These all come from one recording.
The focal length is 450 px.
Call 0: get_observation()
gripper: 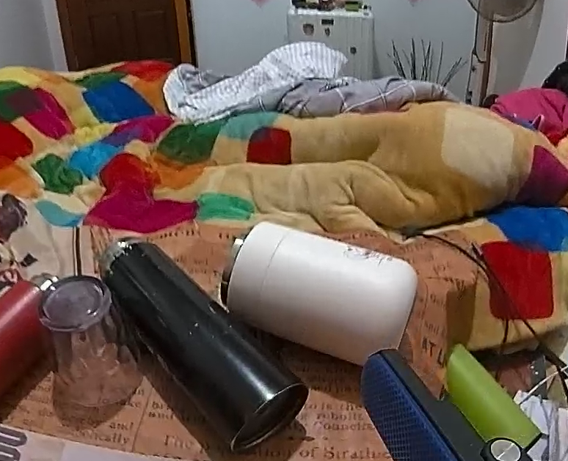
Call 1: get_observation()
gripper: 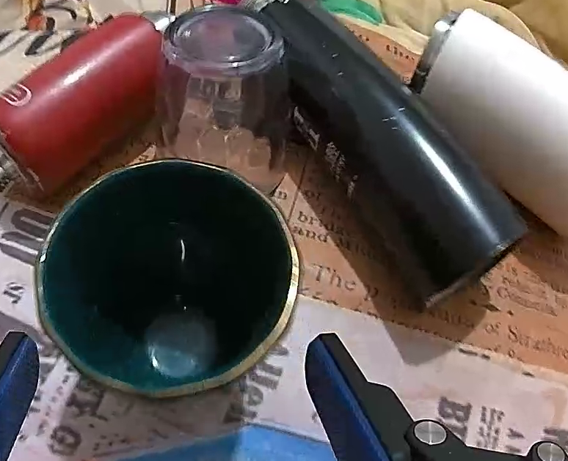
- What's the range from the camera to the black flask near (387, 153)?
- I'd say 199 mm.
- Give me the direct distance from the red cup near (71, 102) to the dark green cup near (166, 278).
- The distance is about 103 mm.
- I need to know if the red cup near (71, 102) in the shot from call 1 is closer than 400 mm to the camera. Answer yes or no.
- Yes
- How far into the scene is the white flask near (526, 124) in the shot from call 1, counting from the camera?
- About 214 mm.
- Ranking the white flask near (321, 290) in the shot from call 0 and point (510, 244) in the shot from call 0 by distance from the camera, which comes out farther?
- Probably point (510, 244) in the shot from call 0.
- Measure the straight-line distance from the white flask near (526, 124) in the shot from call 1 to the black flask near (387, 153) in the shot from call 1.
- My estimate is 89 mm.
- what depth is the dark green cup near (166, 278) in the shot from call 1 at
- About 172 mm.
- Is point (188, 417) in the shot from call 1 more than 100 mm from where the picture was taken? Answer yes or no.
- Yes
